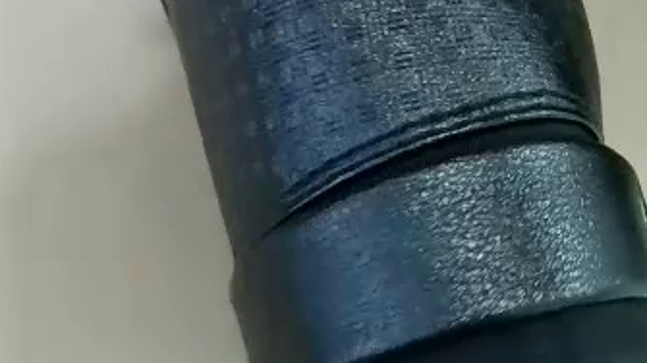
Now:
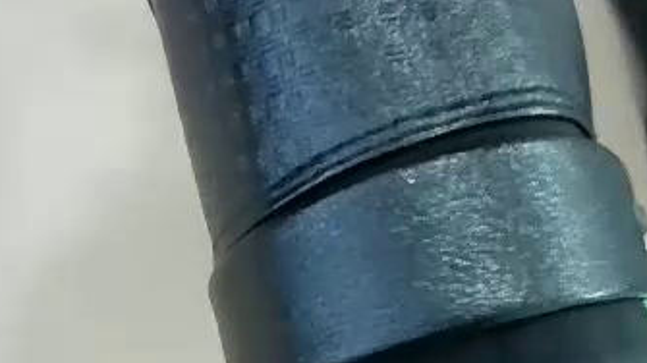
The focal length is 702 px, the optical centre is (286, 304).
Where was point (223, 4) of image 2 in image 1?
moved
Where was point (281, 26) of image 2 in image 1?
moved
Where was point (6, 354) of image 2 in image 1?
out of view
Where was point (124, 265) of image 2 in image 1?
out of view
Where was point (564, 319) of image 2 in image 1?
on the gripper
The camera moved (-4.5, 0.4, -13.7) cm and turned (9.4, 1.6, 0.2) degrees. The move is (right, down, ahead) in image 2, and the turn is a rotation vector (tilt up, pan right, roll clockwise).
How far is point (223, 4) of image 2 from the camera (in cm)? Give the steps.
Same point in image 1: it moved, so can't triangulate
Depth ≈ 10.1 cm
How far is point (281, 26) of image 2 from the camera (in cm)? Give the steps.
Same point in image 1: it moved, so can't triangulate
Depth ≈ 9.7 cm
